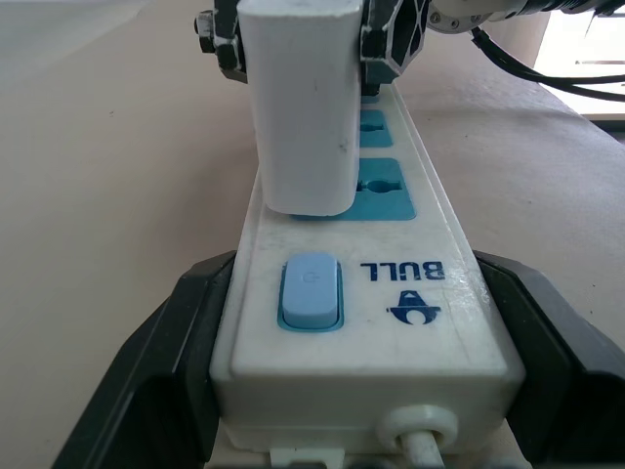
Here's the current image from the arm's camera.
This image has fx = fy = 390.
distance camera to the boxy white charger at pixel (298, 107) (centimetres) ... 8.1
estimated depth of the long white power strip at pixel (410, 283) (centimetres) ... 8.5
sensor-to-pixel (348, 356) distance (centimetres) ... 7.1
pixel (114, 24) distance to camera (centimetres) ... 43.1
pixel (494, 199) z-depth (centimetres) ... 16.9
depth at pixel (304, 281) (centimetres) ... 8.2
pixel (488, 376) depth estimate (centimetres) ... 6.7
